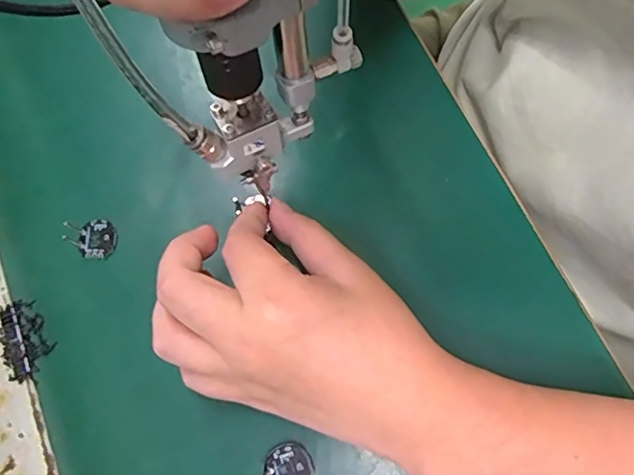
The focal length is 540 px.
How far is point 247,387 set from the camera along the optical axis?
0.254 metres

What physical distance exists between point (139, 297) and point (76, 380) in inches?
2.23

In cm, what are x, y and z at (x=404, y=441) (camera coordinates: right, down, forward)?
(3.9, 9.0, 23.9)

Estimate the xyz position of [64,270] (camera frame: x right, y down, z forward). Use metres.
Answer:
(-0.149, 0.020, 0.321)

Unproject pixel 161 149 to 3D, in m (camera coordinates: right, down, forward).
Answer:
(-0.098, -0.056, 0.341)

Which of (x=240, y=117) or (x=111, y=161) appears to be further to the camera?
(x=111, y=161)

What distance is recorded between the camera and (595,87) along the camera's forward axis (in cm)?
31.1

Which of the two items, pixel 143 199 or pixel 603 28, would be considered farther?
pixel 143 199

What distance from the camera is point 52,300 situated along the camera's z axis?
31.7 centimetres

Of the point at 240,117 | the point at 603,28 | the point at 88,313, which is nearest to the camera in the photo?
the point at 240,117

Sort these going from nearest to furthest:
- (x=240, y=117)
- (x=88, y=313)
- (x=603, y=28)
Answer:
(x=240, y=117), (x=603, y=28), (x=88, y=313)

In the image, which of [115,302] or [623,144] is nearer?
[623,144]

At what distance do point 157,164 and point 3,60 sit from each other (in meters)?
0.142

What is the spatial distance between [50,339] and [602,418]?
288mm

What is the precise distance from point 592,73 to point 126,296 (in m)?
0.304

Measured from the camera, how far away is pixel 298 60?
22.0cm

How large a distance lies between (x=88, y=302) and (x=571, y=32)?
12.77 inches

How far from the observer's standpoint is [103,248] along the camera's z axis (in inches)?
12.79

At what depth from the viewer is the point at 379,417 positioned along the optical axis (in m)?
0.239

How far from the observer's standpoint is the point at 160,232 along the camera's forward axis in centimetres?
33.5

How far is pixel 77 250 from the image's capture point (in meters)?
0.324

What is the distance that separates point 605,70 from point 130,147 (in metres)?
0.285

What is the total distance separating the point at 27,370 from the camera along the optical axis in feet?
1.001
